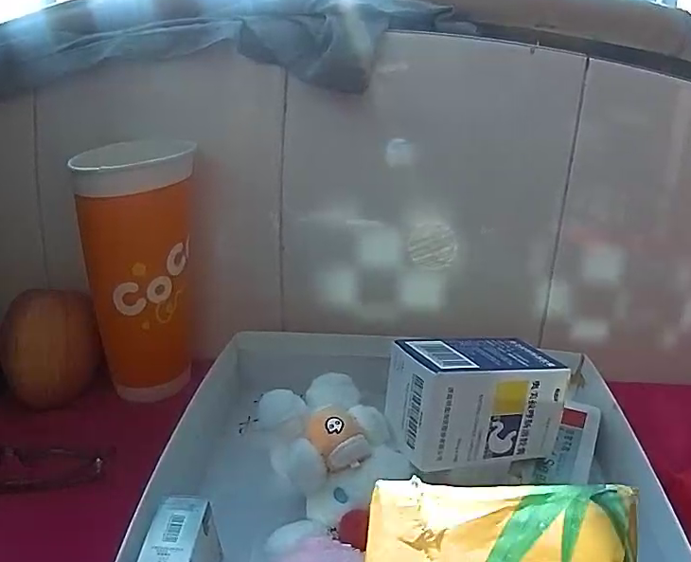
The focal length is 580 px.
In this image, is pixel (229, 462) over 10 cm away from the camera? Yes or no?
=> yes
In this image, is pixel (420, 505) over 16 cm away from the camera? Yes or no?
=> no
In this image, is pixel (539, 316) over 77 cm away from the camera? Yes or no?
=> no
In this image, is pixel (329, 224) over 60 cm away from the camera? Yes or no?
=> no
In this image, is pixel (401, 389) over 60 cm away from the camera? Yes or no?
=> no
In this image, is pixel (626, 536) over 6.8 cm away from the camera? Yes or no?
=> yes
